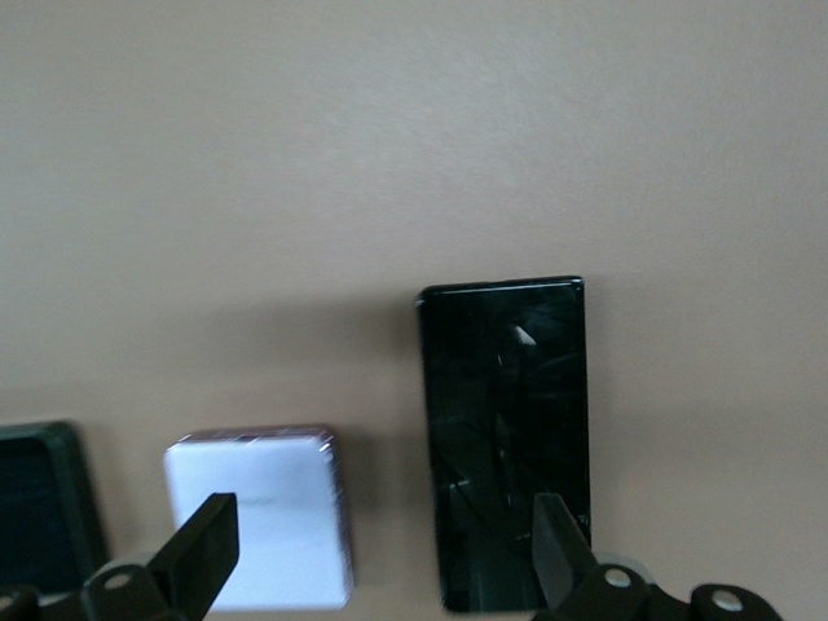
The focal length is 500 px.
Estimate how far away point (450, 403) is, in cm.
21.2
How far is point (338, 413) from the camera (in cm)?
22.9
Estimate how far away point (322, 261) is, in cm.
21.6
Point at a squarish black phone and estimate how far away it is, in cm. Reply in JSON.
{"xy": [40, 505], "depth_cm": 22.6}
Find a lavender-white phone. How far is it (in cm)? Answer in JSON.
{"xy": [259, 518], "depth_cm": 22.4}
